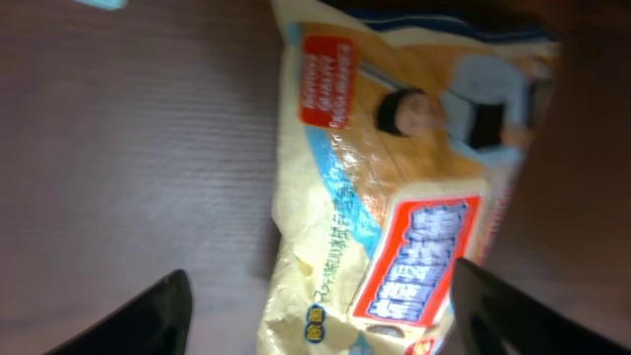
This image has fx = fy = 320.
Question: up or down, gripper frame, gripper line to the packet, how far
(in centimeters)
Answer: Up 5 centimetres.

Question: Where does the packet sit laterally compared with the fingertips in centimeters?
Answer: Right 4 centimetres.

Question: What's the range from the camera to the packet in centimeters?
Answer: About 11 centimetres.

